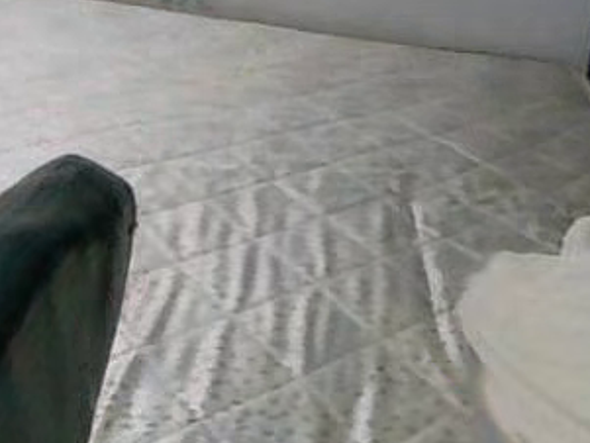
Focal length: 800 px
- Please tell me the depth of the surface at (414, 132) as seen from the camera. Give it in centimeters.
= 113
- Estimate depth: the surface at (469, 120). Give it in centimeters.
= 118
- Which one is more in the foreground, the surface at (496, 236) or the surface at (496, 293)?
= surface at (496, 293)
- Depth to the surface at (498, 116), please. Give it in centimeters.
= 120
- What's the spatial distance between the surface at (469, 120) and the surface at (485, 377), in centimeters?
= 63
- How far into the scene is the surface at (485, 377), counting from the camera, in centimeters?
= 61
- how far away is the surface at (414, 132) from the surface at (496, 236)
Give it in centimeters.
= 26
